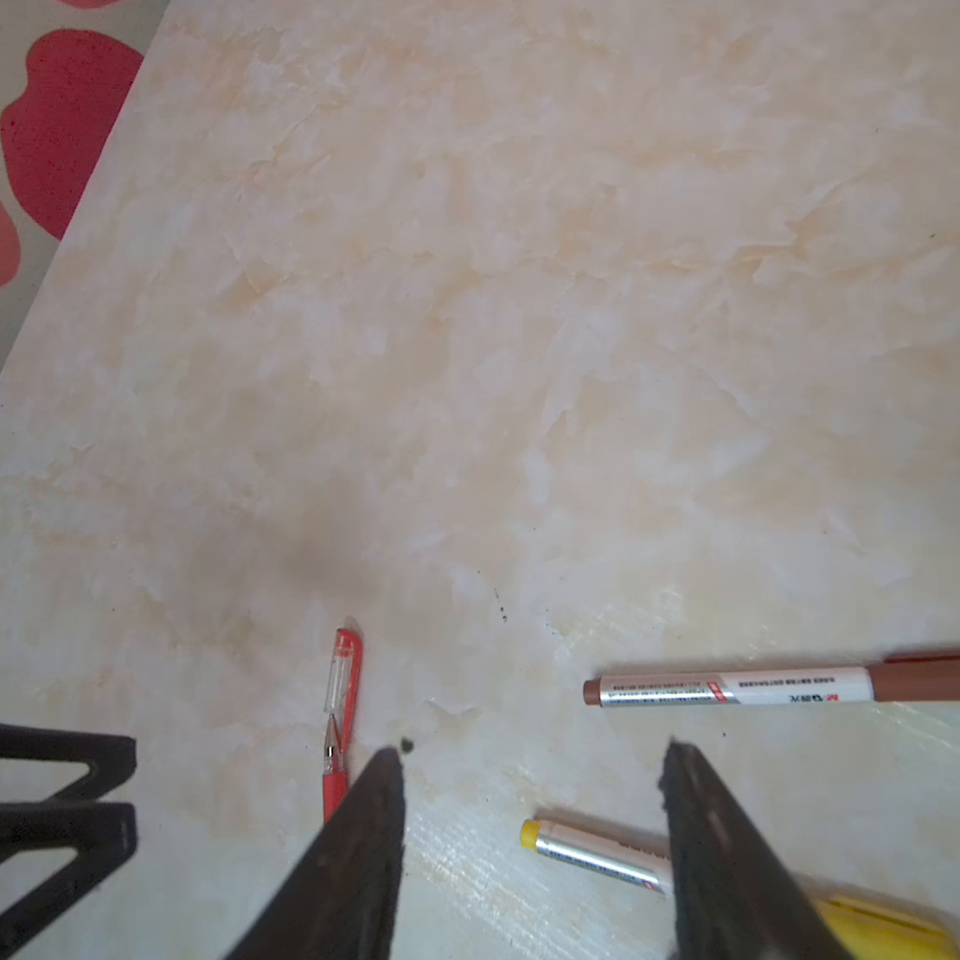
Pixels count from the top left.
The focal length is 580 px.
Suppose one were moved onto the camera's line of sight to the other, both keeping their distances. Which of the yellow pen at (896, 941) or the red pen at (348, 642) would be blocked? the red pen
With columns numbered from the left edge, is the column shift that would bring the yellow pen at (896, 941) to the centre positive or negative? negative
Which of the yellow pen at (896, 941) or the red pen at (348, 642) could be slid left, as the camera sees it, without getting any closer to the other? the red pen
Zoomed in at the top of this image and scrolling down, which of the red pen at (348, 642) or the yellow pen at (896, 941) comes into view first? the red pen
